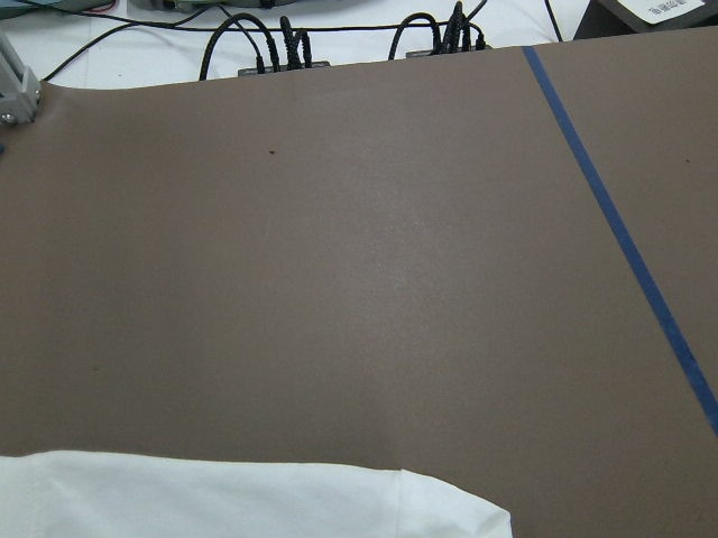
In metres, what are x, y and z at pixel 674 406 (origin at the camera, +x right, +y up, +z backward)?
(0.171, -0.076, -0.281)

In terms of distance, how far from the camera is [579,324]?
30.3 cm

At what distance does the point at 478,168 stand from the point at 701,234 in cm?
15.0

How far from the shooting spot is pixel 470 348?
0.29 m

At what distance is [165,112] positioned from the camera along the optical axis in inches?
14.69

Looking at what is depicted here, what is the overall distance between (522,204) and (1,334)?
12.66 inches

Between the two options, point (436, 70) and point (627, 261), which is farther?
point (436, 70)

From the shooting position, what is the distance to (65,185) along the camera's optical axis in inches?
13.30

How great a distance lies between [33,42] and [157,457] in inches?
20.36

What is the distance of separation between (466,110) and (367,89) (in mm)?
76

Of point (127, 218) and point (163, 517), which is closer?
point (163, 517)

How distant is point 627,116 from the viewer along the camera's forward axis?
38.9 centimetres

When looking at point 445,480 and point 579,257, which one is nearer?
point 445,480

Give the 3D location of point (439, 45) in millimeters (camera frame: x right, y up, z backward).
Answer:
(75, 212, -495)

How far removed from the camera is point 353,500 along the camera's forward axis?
0.25m

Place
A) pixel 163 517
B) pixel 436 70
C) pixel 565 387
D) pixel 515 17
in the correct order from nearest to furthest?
pixel 163 517
pixel 565 387
pixel 436 70
pixel 515 17

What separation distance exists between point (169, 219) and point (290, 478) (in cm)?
17.6

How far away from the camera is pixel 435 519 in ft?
0.81

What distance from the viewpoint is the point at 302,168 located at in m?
0.35

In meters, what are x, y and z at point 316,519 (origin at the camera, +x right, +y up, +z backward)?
(-0.021, -0.120, -0.247)

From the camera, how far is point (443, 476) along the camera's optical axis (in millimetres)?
260

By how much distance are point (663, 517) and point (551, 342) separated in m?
0.10

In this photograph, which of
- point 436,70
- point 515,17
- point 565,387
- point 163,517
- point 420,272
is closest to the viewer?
point 163,517
